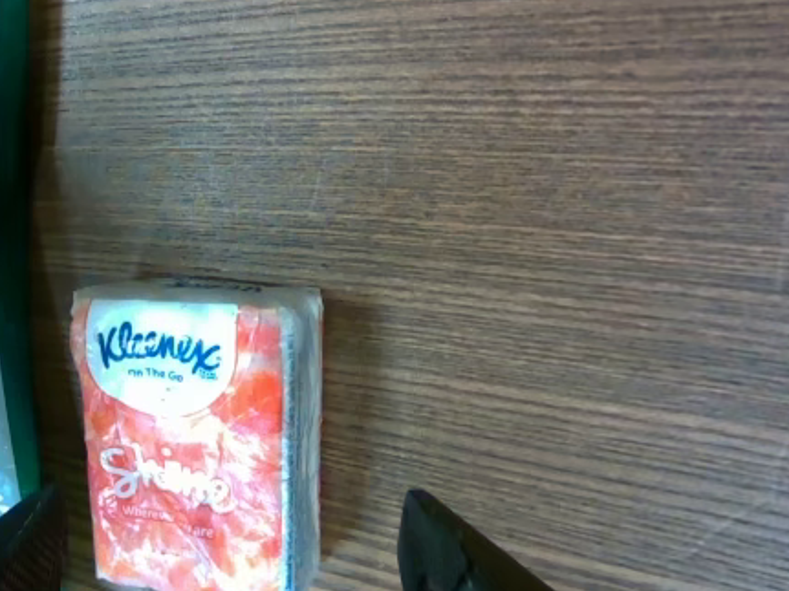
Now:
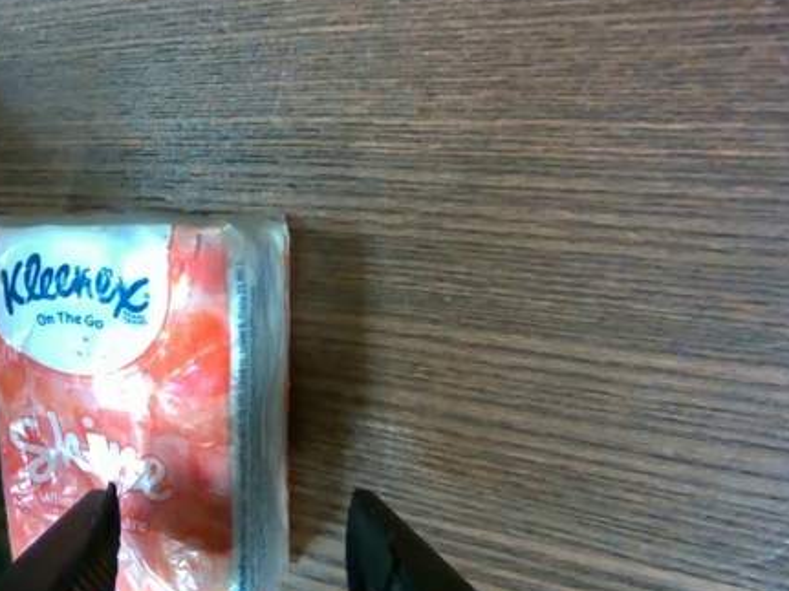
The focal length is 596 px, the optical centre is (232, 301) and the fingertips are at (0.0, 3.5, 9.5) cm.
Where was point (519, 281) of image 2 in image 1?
[501, 345]
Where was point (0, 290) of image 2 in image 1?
[97, 348]
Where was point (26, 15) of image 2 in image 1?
[105, 119]
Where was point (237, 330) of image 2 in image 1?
[288, 385]
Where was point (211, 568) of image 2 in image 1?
[265, 565]
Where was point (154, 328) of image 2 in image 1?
[224, 382]
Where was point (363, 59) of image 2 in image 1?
[381, 173]
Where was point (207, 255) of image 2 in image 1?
[266, 329]
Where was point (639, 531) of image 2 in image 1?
[593, 535]
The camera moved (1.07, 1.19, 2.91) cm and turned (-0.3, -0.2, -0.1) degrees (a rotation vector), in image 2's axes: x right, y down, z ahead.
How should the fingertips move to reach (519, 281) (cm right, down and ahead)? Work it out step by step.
Match in image 1: (501, 345)
Lens distortion: small
Without the rotation = (501, 345) rotated by (0.3, 0.2, 0.1) degrees = (503, 342)
Disparity in y = 342 − 281 = 61 px
Pixels from centre = 342 − 301 = 41 px
Depth = (focal length × move down − pixels from centre × move ahead) ÷ disparity = (596 × 1.19 − 41 × 2.91) ÷ 61 = (709.24 − 119.31) ÷ 61 = 589.93 ÷ 61 = 9.7 cm
Right of the camera = (x − centre x) × depth ÷ focal length = (519 − 232) × 9.7 ÷ 596 = 4.7 cm
Down from the camera = (y − centre y) × depth ÷ focal length = (281 − 301) × 9.7 ÷ 596 = -0.3 cm
Offset = (right, down, depth) − fingertips = (4.7, -0.3, 9.7) − (0.0, 3.5, 9.5) = (4.7, -3.8, 0.2) cm
If I closed now, would that point be between the fingertips? no
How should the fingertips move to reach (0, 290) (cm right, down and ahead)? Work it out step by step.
Match in image 1: (97, 348)
Lens distortion: small
Without the rotation = (97, 348) rotated by (0.3, 0.2, 0.1) degrees = (99, 345)
Disparity in x = 99 − 0 = 99 px
Pixels from centre = 99 − 232 = -133 px
Depth = (focal length × move right − pixels from centre × move ahead) ÷ disparity = (596 × 1.07 − (-133) × 2.91) ÷ 99 = (637.72 − (-387.03)) ÷ 99 = 1024.75 ÷ 99 = 10.4 cm
Right of the camera = (x − centre x) × depth ÷ focal length = (0 − 232) × 10.4 ÷ 596 = -4.0 cm
Down from the camera = (y − centre y) × depth ÷ focal length = (290 − 301) × 10.4 ÷ 596 = -0.2 cm
Offset = (right, down, depth) − fingertips = (-4.0, -0.2, 10.4) − (0.0, 3.5, 9.5) = (-4.0, -3.7, 0.9) cm
If I closed now, would that point be between the fingertips? no
